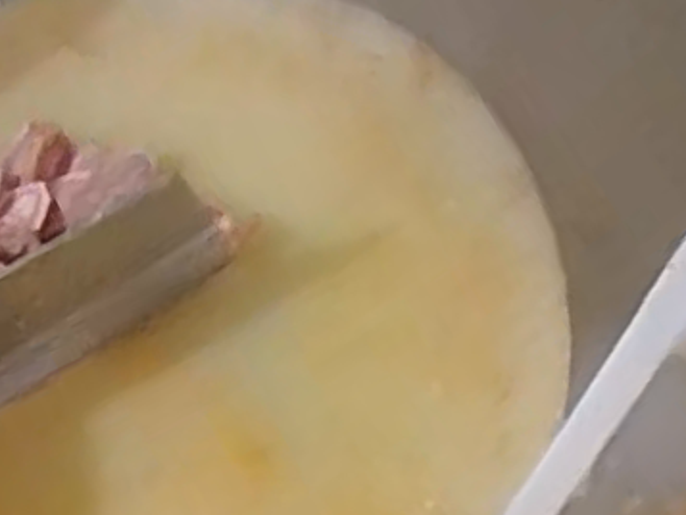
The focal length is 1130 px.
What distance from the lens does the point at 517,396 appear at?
0.564 metres

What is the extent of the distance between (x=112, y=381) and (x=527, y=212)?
231 mm

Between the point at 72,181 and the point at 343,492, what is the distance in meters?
0.212

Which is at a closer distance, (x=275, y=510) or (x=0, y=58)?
(x=275, y=510)

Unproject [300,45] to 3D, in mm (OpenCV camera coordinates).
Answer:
(-23, -116, 622)

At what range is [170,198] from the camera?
1.701ft

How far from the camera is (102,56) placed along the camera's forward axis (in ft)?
2.084

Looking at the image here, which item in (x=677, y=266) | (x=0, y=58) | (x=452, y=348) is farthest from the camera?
(x=0, y=58)

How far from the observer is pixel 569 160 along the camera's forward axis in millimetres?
1055

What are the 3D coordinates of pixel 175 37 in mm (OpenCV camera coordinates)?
(-92, -121, 631)

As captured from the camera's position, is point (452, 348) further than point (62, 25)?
No

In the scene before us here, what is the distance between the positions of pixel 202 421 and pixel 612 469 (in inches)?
8.56

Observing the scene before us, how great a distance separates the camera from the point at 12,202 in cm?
58.5

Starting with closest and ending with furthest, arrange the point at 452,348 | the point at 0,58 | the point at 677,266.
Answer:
the point at 677,266 < the point at 452,348 < the point at 0,58

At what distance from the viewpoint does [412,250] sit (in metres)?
0.591

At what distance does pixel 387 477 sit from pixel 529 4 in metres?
0.578

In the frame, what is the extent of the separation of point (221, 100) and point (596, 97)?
51.0 centimetres

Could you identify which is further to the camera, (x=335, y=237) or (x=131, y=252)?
(x=335, y=237)

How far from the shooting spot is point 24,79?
2.088 feet

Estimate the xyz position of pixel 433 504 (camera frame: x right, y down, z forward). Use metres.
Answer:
(0.045, 0.122, 0.553)

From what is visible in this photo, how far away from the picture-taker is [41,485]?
55.4cm

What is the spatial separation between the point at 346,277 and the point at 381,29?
142 mm

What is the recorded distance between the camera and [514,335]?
574mm
